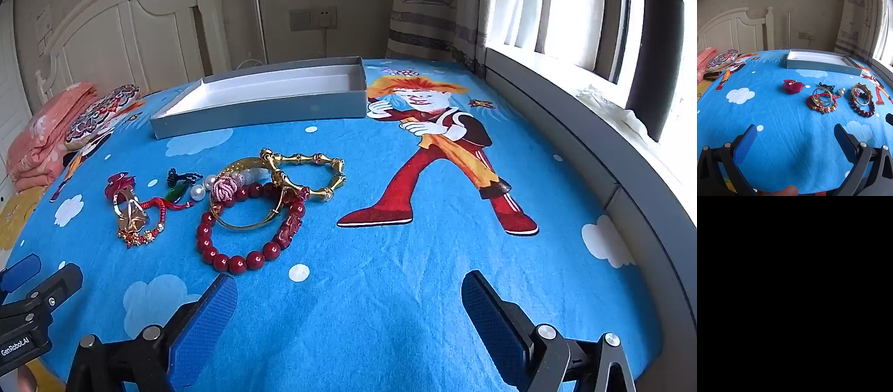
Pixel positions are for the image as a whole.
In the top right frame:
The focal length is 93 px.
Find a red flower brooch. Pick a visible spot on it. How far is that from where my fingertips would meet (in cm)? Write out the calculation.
Where the fingertips would meet: pixel (795, 123), depth ≈ 13.1 cm
Red flower brooch: pixel (793, 87), depth ≈ 19.5 cm
Forward = object depth - fingertip depth = 19.5 - 13.1 = 6.4 cm
Right of the fingertips ≈ -0.3 cm
Down from the fingertips ≈ -5.9 cm
Total distance = sqrt(forward^2 + right^2 + down^2) = sqrt(6.4^2 + (-0.3)^2 + (-5.9)^2) = 8.7 cm
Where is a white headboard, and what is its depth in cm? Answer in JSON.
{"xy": [735, 33], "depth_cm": 69.2}
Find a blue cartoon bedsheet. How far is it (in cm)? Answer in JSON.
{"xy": [773, 114], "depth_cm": 16.6}
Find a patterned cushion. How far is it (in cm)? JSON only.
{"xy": [720, 60], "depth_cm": 53.1}
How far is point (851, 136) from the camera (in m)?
0.075
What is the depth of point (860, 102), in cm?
19.4
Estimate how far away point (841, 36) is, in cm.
59.3
